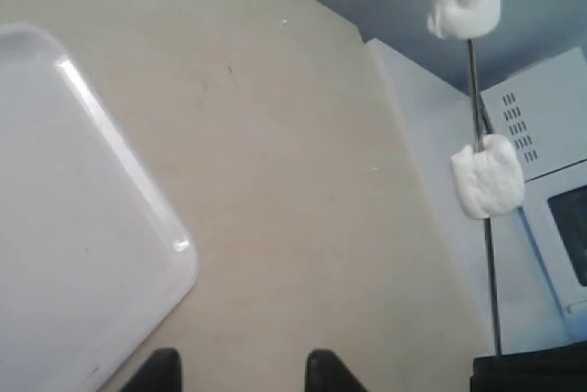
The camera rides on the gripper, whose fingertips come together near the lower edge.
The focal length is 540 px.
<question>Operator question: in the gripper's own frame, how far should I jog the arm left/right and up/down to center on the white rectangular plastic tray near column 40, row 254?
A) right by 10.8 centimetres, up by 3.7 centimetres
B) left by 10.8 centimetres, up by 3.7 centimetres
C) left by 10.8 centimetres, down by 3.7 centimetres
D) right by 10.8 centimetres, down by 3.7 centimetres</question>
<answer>C</answer>
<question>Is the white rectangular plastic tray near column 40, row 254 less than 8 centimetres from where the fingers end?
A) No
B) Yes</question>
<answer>A</answer>
